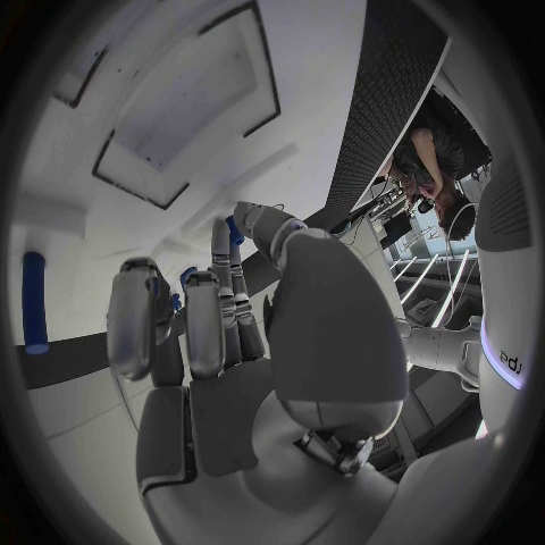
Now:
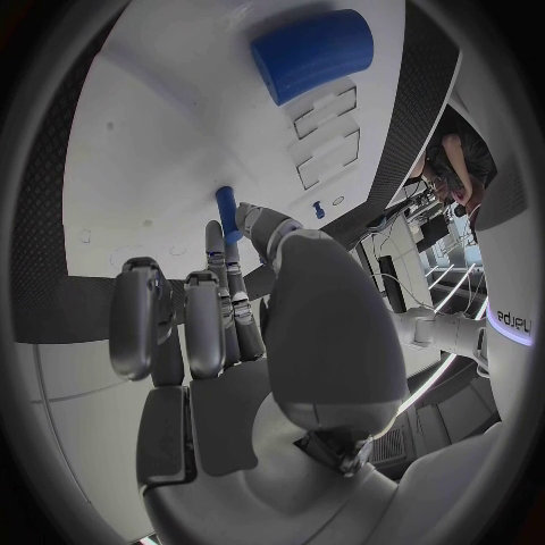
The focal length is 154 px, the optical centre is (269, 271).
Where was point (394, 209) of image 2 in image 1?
[359, 211]
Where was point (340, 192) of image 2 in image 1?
[274, 201]
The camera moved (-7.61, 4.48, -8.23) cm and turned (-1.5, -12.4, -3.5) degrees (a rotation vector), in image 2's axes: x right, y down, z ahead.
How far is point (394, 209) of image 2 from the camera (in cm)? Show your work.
In image 1: (359, 211)
Lens distortion: too large to triangulate
Estimated depth ~ 56.4 cm
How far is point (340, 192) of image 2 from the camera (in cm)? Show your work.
In image 1: (274, 201)
Lens distortion: too large to triangulate
Estimated depth ~ 22.2 cm
